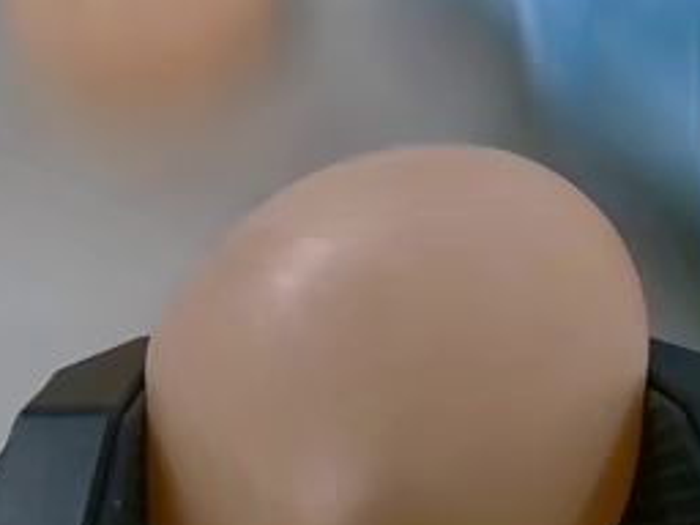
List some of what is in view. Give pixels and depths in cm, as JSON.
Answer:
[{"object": "loose eggs", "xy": [397, 408], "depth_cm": 7.2}]

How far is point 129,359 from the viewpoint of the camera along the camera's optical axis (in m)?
0.087

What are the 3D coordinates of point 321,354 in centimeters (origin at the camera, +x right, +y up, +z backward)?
(-0.2, -0.6, -7.4)

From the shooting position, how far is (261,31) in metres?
0.196

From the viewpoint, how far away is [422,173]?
8.6 centimetres

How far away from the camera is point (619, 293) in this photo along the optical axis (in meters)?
0.082

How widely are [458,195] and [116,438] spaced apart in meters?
0.031

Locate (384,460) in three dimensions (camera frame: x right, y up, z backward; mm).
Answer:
(2, -13, -72)

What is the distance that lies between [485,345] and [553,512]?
0.013m

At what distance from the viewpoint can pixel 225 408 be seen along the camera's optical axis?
0.074 m

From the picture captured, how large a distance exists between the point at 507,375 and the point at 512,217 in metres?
0.013

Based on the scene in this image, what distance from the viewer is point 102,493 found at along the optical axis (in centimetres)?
6.8

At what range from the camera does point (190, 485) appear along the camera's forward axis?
75mm

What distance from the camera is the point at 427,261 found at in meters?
0.078

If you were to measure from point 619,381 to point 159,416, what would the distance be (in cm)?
3.3
